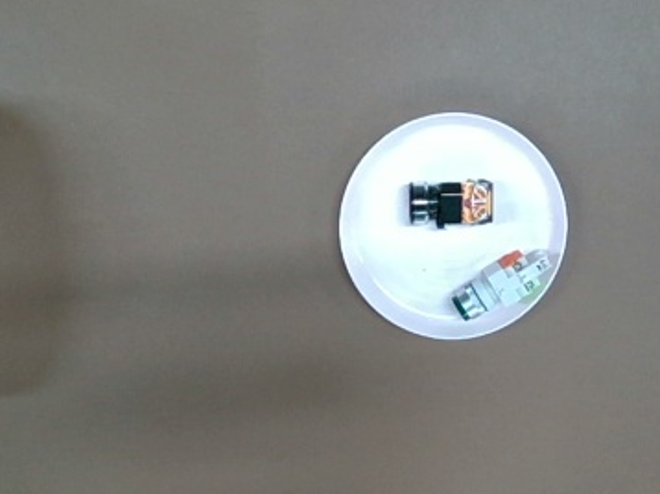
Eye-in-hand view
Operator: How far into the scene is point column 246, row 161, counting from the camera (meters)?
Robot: 0.605 meters
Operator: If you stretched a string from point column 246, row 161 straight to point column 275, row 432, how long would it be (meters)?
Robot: 0.238 meters
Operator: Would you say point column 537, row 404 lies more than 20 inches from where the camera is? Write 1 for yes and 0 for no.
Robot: 1
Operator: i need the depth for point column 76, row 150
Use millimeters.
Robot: 619 millimeters
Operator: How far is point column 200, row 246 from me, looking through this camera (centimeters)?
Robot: 61.8 centimeters
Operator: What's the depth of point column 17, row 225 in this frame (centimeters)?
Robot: 63.4 centimeters
